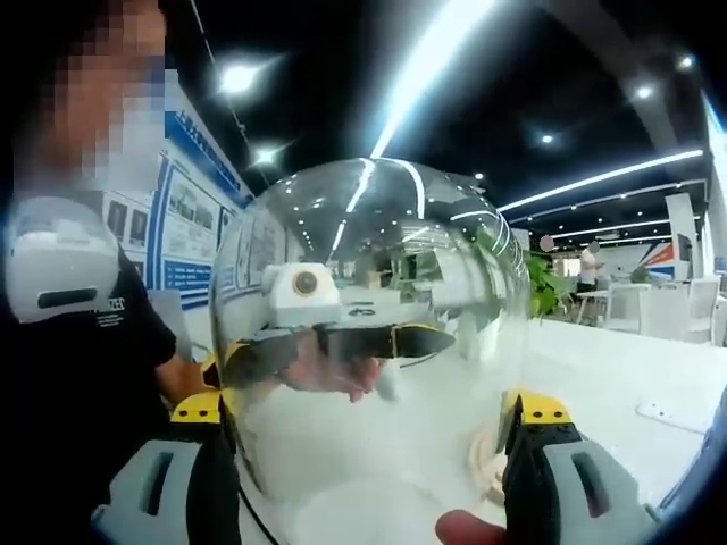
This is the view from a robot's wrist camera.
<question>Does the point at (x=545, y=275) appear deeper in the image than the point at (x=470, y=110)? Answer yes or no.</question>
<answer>No</answer>
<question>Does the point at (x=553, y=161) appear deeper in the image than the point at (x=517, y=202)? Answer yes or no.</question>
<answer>No</answer>
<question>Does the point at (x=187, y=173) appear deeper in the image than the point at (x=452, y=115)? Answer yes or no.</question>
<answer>No</answer>
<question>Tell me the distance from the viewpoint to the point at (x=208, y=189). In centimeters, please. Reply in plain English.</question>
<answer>Maybe 204cm.</answer>
